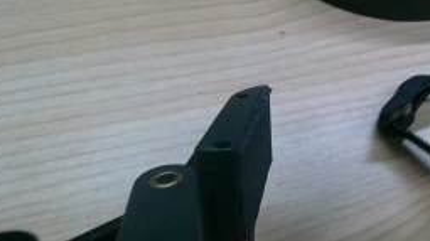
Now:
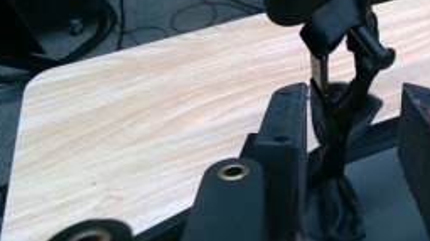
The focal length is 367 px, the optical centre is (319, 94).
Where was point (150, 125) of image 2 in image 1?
out of view
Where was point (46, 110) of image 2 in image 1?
out of view
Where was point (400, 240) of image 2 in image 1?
out of view
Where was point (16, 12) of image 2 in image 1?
out of view
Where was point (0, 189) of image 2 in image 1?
out of view
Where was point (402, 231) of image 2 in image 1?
out of view
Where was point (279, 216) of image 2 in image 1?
on the gripper
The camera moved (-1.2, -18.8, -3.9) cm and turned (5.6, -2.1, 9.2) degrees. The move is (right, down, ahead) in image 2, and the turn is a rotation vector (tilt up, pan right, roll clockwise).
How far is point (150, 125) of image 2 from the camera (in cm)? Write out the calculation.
In image 1: out of view, so can't triangulate
Depth by eye: about 33.2 cm
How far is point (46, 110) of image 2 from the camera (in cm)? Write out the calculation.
In image 1: out of view, so can't triangulate
Depth by eye: about 34.5 cm
